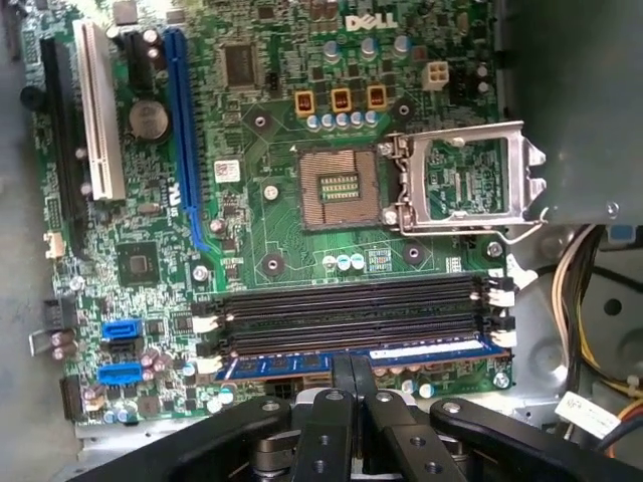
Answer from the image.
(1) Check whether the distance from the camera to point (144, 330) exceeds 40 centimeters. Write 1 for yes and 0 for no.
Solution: 0
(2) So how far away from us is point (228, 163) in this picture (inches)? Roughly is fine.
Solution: Maybe 8 inches.
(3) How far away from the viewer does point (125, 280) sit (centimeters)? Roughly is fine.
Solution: It's 21 centimeters away.
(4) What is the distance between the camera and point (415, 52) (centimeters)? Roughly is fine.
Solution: Maybe 20 centimeters.
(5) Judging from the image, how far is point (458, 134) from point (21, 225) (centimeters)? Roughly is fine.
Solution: Looks like 23 centimeters.
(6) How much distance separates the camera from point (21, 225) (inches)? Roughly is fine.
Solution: About 8 inches from the camera.
